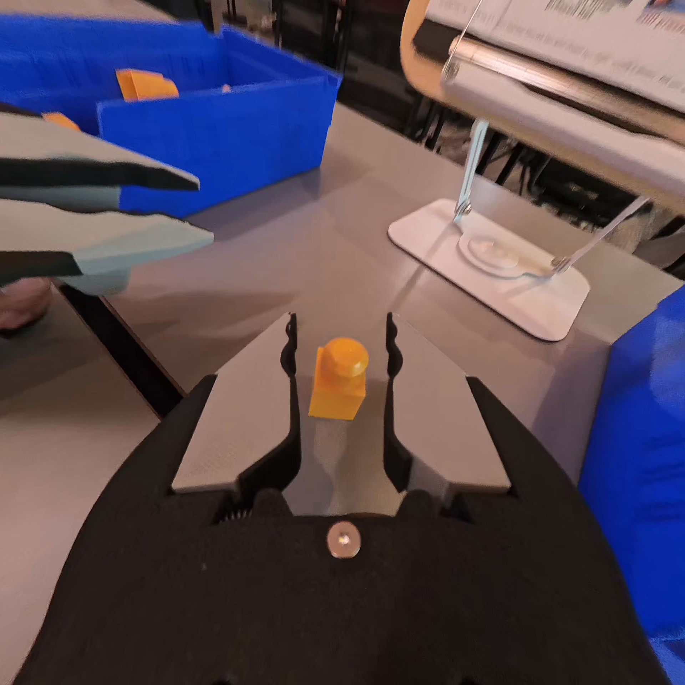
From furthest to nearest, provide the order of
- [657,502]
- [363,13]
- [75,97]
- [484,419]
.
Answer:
[363,13]
[75,97]
[657,502]
[484,419]

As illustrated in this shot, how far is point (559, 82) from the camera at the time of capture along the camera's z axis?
201 millimetres

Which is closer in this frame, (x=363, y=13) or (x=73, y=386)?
(x=73, y=386)

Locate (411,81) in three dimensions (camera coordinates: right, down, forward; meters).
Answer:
(0.062, -0.234, 0.258)

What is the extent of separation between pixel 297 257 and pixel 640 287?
0.451 meters

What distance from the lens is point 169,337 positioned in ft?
0.699

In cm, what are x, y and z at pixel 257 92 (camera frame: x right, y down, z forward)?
(-8.0, -23.4, 26.9)

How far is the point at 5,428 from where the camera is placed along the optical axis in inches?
6.33

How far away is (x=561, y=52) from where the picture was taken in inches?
7.81

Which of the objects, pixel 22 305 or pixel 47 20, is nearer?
pixel 22 305

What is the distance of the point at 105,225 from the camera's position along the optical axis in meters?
0.130

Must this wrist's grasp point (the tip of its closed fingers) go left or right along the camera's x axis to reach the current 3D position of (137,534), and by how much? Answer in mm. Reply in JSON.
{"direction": "left", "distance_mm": 38}

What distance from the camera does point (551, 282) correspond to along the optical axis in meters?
0.343

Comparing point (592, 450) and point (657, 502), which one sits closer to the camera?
point (657, 502)

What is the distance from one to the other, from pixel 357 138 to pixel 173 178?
46.4 centimetres

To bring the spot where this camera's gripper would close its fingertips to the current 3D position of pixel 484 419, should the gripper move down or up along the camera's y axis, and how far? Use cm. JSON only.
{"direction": "down", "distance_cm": 3.5}

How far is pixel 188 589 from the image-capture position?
0.044m

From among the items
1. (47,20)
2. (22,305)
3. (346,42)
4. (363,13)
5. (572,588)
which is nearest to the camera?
(572,588)

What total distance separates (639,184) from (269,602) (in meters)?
0.300

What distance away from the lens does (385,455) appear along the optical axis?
0.077 metres

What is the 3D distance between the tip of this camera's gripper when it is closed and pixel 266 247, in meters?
0.182

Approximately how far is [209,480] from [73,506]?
146mm

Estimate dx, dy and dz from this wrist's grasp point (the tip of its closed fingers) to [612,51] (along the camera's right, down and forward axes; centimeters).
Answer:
(17.4, -17.3, 3.3)

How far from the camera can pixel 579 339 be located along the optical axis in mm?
297

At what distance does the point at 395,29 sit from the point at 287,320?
1786mm

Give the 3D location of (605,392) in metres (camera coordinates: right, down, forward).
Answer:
(0.227, 0.043, 0.248)
